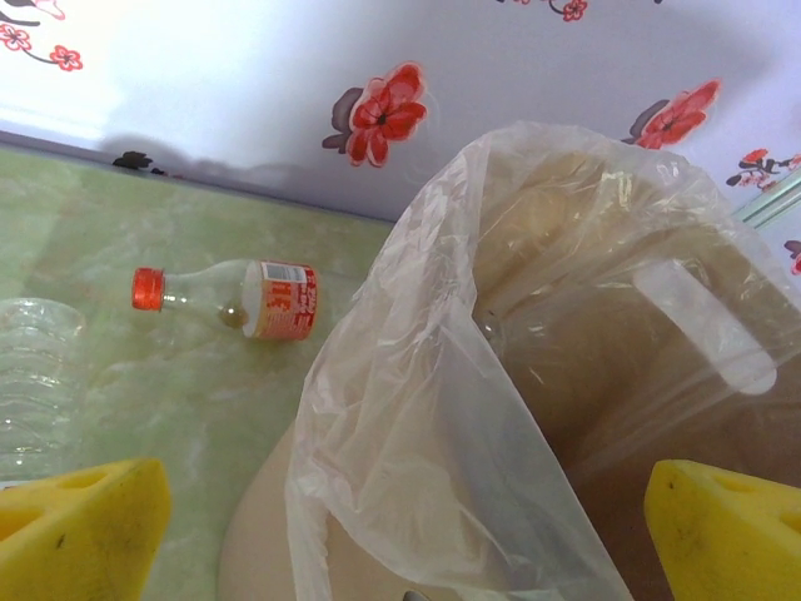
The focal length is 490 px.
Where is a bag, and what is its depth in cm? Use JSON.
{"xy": [630, 307], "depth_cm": 24.8}
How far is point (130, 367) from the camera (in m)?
0.347
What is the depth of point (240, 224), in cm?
46.4
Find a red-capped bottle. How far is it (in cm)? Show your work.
Location: (265, 299)
Edge pixels: (133, 291), (316, 303)
Apparent size = √((316 - 133)² + (303 - 291)²) = 183 px
Actual size ≈ 12.8 cm
Depth = focal length · actual size / apparent size = 490 · 12.8 / 183 = 34.3 cm
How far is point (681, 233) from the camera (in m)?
0.218
